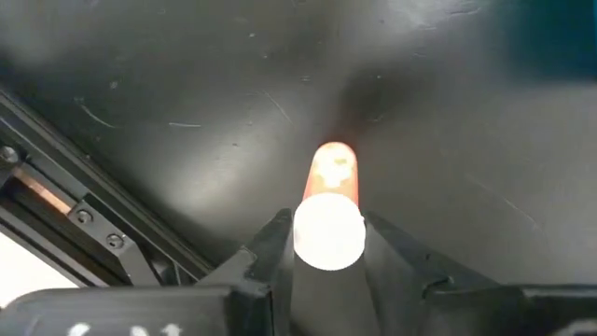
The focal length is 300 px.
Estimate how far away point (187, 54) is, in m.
0.143
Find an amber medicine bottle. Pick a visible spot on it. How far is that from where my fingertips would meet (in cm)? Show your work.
Where the fingertips would meet: at (329, 223), depth ≈ 11.0 cm
Amber medicine bottle: at (333, 175), depth ≈ 11.9 cm
Forward = object depth - fingertip depth = 11.9 - 11.0 = 0.9 cm
Right of the fingertips ≈ 0.3 cm
Down from the fingertips ≈ -1.7 cm
Straight-line distance = sqrt(forward^2 + right^2 + down^2) = sqrt(0.9^2 + 0.3^2 + (-1.7)^2) = 1.9 cm
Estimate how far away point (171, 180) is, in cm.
17.5
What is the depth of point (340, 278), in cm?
19.9
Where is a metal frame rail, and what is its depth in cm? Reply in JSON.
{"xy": [56, 202], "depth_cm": 17.7}
